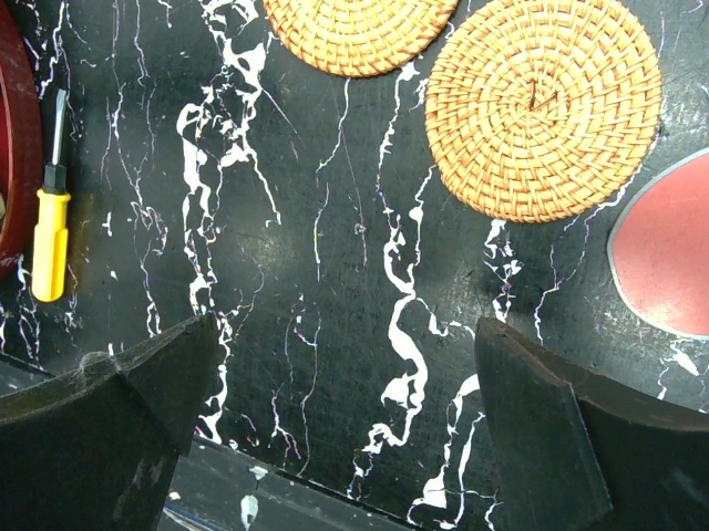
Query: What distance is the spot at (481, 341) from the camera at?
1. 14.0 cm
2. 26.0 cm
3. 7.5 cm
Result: 1. 14.0 cm
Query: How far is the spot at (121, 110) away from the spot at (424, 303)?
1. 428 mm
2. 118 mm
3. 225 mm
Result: 3. 225 mm
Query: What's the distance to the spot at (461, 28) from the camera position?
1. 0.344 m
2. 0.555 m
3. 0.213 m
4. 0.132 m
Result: 3. 0.213 m
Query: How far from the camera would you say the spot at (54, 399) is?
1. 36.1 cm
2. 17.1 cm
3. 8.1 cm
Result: 3. 8.1 cm
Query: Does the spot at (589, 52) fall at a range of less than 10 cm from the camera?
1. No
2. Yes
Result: 1. No
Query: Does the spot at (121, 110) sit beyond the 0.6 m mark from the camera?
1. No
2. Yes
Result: 1. No
